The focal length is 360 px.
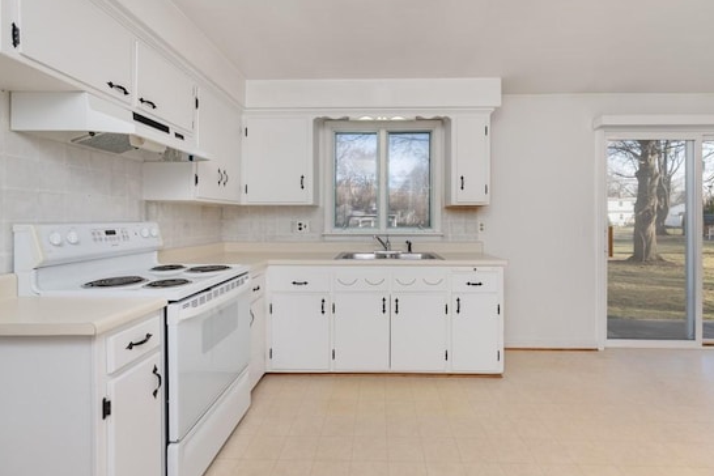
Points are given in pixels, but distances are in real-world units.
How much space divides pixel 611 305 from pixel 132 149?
160 inches

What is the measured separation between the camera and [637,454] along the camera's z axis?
6.20 feet

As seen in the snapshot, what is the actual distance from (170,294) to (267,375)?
1.59 metres

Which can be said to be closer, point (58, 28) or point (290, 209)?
point (58, 28)

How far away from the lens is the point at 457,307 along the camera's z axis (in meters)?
2.77

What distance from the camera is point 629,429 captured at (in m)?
2.11

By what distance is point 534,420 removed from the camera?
2.23m

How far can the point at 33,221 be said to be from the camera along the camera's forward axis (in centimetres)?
163

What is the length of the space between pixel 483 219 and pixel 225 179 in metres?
2.29

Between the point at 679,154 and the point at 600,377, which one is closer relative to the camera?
the point at 600,377

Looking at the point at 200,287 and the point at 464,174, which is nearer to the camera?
the point at 200,287

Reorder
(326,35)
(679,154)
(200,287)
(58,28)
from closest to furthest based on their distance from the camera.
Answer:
(58,28), (200,287), (326,35), (679,154)

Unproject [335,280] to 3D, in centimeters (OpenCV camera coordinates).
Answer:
(-16, 32, 282)

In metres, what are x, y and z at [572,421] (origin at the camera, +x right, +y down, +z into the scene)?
(1.31, 1.11, 2.20)

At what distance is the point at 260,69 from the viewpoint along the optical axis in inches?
113

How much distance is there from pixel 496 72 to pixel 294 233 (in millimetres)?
2222

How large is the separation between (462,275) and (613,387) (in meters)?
1.34

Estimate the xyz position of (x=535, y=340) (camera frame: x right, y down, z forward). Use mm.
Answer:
(1689, 961, 3403)

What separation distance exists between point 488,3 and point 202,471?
109 inches

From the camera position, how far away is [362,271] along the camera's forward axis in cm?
280

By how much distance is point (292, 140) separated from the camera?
3.14 metres

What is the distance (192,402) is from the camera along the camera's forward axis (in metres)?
1.71

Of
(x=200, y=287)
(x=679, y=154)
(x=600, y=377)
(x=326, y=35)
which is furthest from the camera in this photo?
(x=679, y=154)
